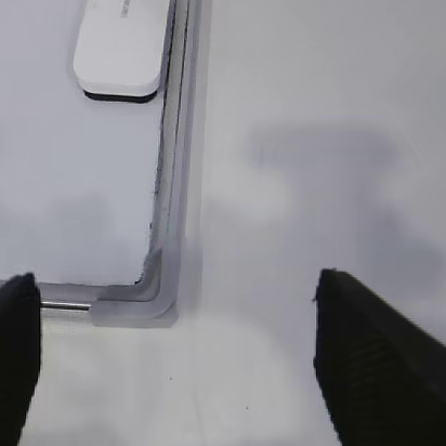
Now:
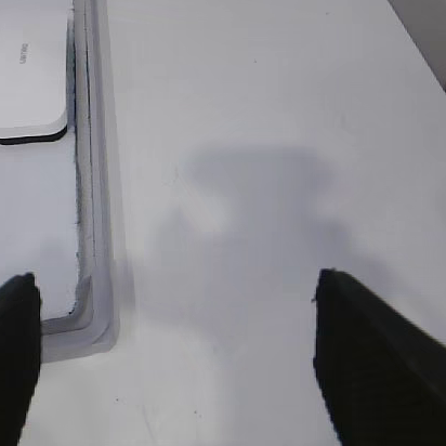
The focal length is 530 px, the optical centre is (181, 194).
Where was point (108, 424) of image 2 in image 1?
[159, 401]
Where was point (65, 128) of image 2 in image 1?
[155, 92]
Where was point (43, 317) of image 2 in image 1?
[109, 283]
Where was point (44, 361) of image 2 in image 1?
[105, 325]
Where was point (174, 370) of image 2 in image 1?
[232, 361]
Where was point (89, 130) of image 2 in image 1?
[178, 96]
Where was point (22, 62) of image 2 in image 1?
[123, 16]
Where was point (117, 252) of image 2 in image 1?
[190, 229]
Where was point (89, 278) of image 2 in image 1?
[159, 251]
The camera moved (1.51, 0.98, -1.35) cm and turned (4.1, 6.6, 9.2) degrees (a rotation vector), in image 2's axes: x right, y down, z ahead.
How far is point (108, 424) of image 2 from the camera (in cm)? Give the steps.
In image 1: (159, 401)
Lens distortion: small
Without the rotation = (159, 401) rotated by (-4.1, -6.6, -9.2) degrees = (134, 454)
Shift in y = 454 - 424 = 30 px
Pixels from centre = 454 - 194 = 260 px
Depth = (focal length * move down - pixels from centre * move ahead) / shift = (530 * 0.98 - 260 * (-1.35)) / 30 = (519.4 - (-351)) / 30 = 870.4 / 30 = 29.0 cm
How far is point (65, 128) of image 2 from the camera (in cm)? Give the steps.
In image 1: (155, 92)
Lens distortion: small
Without the rotation = (155, 92) rotated by (-4.1, -6.6, -9.2) degrees = (81, 140)
Shift in x = 81 - 65 = 16 px
Pixels from centre = 81 - 181 = -100 px
Depth = (focal length * move right - pixels from centre * move ahead) / shift = (530 * 1.51 - (-100) * (-1.35)) / 16 = (800.3 - 135) / 16 = 665.3 / 16 = 41.6 cm
